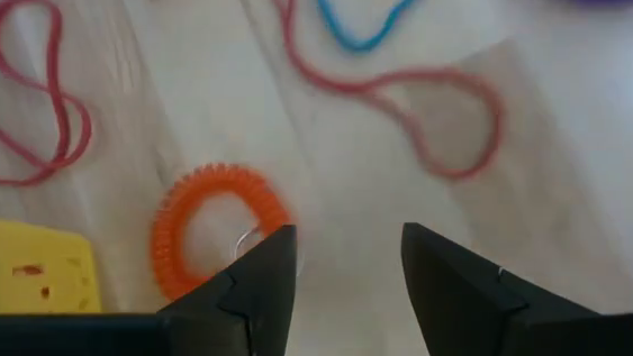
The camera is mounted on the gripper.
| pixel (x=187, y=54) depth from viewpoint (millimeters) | 144 |
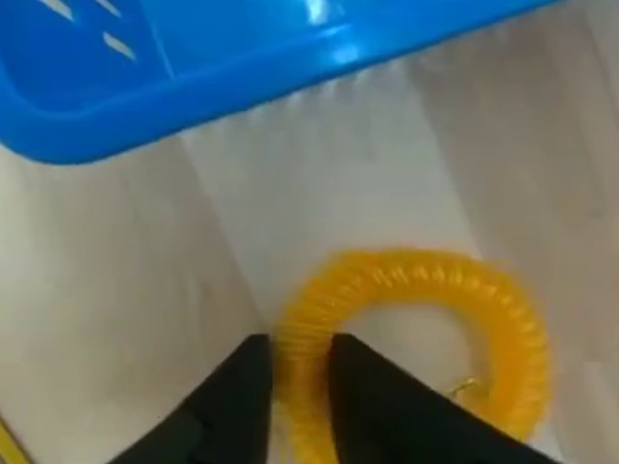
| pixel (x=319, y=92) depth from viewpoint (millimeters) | 102 |
